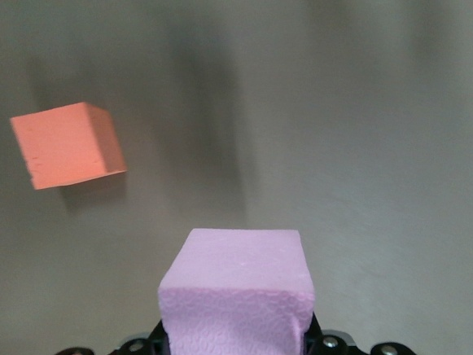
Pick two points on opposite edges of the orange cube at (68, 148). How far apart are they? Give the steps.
Physical span ≈ 6.5 cm
Opposite edges: (59, 107), (77, 183)
Span in the image = √((77 - 59)² + (183 - 107)²) = 78 px
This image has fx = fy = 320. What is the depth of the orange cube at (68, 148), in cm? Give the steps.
Depth = focal length × physical span / span in the image = 320 × 6.5 / 78 = 26.7 cm
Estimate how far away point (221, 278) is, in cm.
12.5
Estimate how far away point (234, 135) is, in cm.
31.7
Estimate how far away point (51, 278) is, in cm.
34.1
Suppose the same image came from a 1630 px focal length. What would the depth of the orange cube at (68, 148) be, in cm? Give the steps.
Depth = focal length × physical span / span in the image = 1630 × 6.5 / 78 = 135.8 cm
